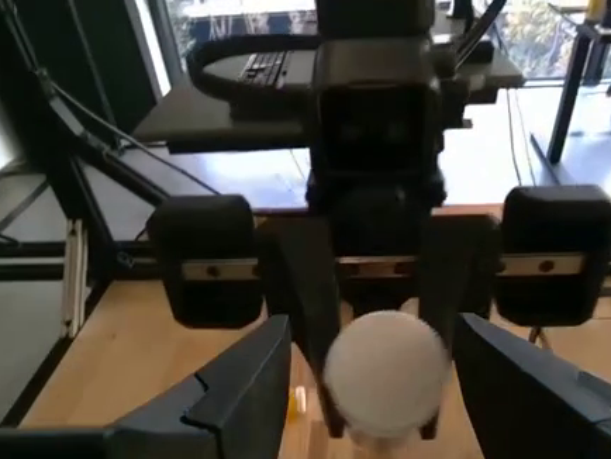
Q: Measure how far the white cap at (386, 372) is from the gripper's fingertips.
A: 0.6 inches.
